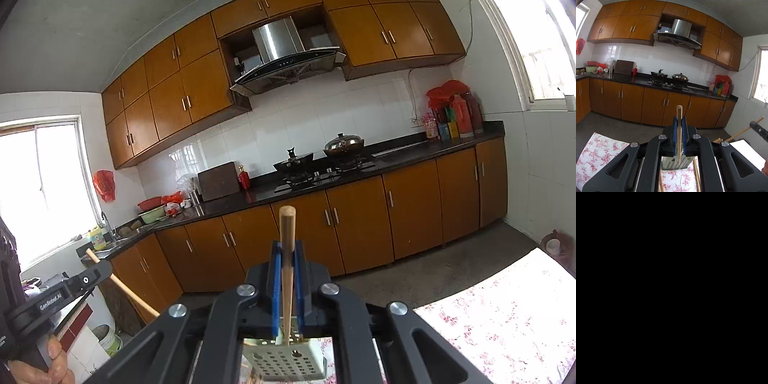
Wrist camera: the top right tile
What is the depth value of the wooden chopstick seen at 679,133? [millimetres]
119
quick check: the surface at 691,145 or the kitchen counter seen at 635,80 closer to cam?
surface at 691,145
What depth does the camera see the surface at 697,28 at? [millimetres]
1509
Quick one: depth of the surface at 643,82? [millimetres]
1429
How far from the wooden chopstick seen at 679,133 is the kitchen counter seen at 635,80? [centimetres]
153.6
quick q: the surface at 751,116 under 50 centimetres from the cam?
nope
